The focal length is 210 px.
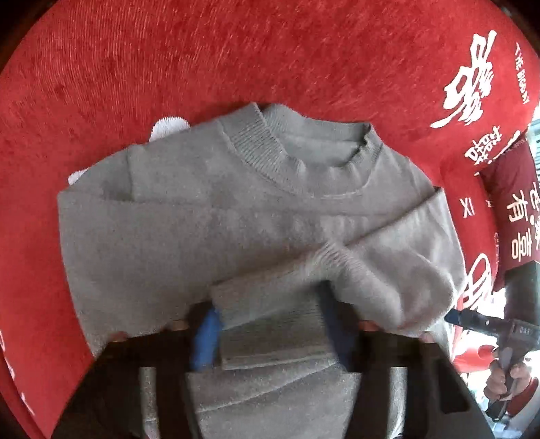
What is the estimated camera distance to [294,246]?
7.01 inches

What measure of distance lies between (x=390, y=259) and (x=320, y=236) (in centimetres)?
7.6

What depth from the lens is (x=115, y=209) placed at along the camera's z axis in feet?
0.433

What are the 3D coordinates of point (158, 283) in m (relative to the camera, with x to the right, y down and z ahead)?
(-0.080, 0.045, 0.131)

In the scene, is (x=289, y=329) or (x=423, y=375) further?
(x=289, y=329)

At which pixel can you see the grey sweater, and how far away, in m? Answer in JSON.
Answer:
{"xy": [236, 209], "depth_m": 0.169}

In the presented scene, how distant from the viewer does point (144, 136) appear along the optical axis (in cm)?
15.4

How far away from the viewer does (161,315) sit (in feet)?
0.412

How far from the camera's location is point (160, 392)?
1.68 inches

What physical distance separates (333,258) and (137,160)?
16.7 cm

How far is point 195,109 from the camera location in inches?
5.97

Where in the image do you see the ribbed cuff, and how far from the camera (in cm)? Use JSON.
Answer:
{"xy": [271, 318], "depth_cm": 13.3}

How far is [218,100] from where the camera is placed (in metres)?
0.151

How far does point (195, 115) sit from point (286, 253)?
141mm

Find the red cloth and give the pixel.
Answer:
[168, 58]

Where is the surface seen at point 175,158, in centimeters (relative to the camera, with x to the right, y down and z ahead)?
(-7.6, -5.0, 15.5)

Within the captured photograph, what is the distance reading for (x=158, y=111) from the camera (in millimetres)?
138

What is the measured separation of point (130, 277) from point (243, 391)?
122 mm

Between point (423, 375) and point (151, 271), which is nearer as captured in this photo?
point (423, 375)

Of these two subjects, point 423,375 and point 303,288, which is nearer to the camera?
point 423,375
